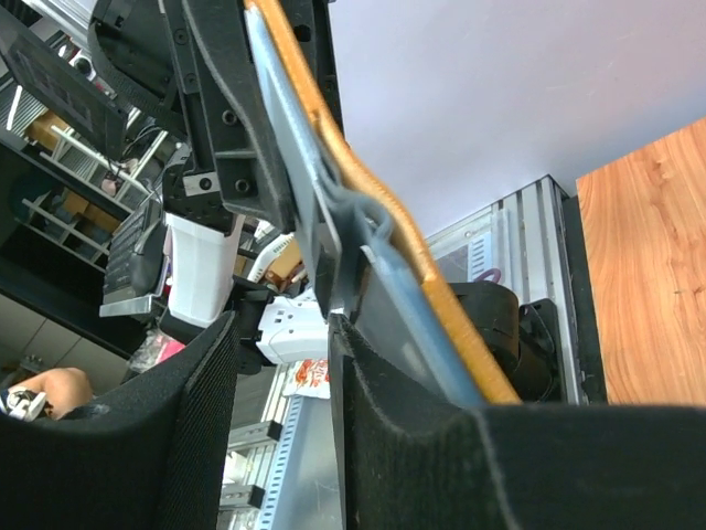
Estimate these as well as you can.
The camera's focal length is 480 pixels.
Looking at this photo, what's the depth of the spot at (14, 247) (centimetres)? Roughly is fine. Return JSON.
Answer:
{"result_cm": 369}
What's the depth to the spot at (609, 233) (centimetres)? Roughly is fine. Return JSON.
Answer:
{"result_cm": 55}
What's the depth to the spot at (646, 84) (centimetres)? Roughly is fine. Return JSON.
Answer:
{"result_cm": 57}
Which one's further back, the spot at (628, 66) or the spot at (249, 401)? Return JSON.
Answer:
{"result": "spot at (249, 401)"}
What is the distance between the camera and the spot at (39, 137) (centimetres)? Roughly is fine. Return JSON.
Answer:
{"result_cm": 370}
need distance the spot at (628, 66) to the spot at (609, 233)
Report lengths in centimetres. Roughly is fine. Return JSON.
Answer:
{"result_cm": 19}
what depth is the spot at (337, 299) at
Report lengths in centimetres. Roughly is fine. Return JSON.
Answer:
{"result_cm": 14}
